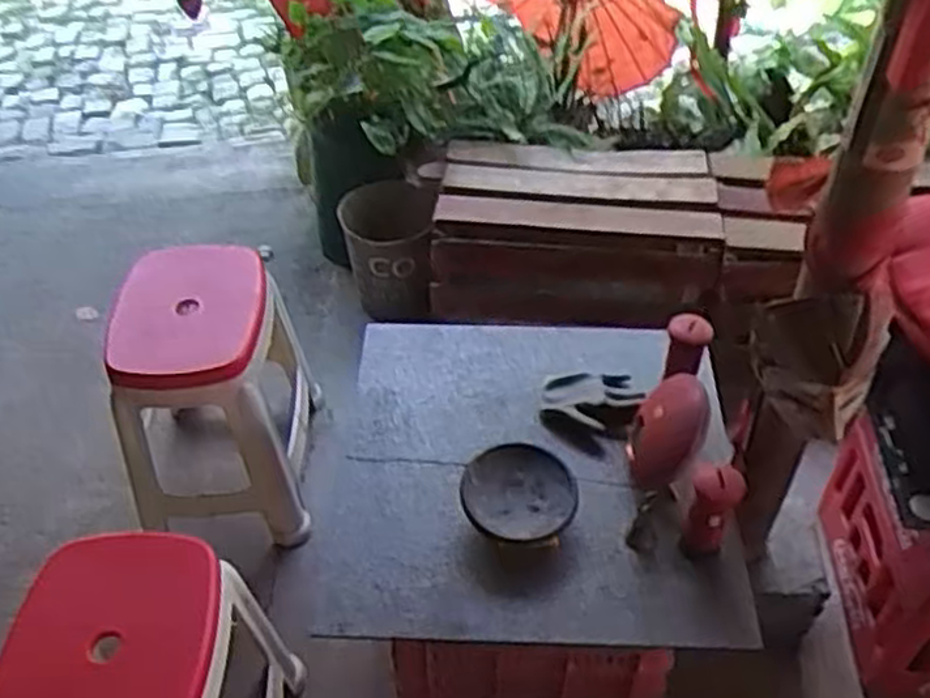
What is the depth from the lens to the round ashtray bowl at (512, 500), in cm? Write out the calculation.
Edges: (458, 494), (579, 494)
Physical size across the view: about 16.7 cm
Apparent size = 579 - 458 = 121 px
Focal length: about 910 px
Distance = focal length * physical size / apparent size = 910 * 16.7 / 121 = 125.6 cm
